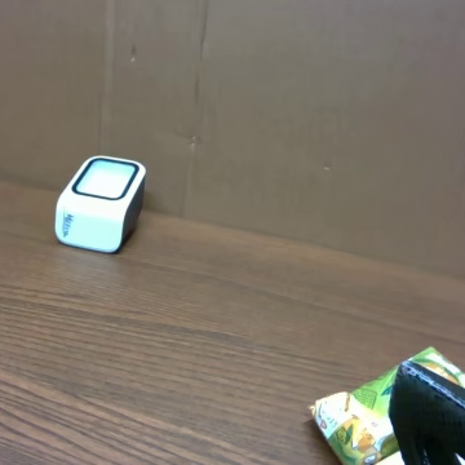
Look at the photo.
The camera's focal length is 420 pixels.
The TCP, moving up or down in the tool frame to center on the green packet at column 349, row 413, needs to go 159 mm down.
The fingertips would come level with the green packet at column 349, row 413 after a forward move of 135 mm.
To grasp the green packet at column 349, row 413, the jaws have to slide right.
